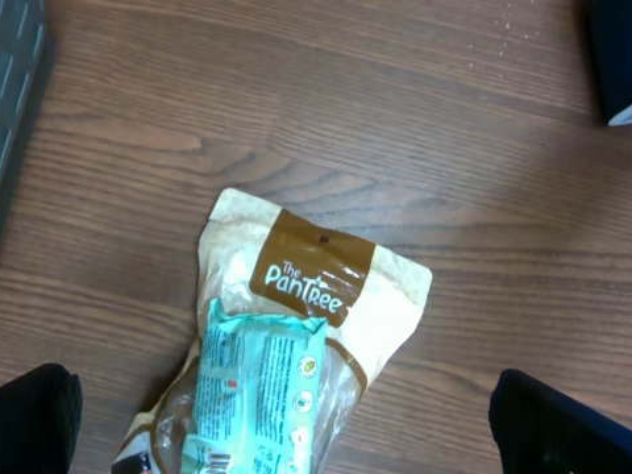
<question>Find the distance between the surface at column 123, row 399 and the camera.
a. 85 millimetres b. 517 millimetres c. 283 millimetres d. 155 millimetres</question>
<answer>c. 283 millimetres</answer>
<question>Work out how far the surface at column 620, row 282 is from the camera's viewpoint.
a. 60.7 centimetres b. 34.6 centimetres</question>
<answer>b. 34.6 centimetres</answer>
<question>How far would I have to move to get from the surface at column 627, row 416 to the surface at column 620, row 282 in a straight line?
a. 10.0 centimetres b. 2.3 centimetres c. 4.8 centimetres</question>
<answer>a. 10.0 centimetres</answer>
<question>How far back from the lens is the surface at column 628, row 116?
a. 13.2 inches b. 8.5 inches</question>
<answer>a. 13.2 inches</answer>
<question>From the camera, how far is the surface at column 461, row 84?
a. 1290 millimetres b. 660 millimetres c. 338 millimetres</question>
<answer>c. 338 millimetres</answer>
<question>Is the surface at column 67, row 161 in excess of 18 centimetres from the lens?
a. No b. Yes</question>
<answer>b. Yes</answer>
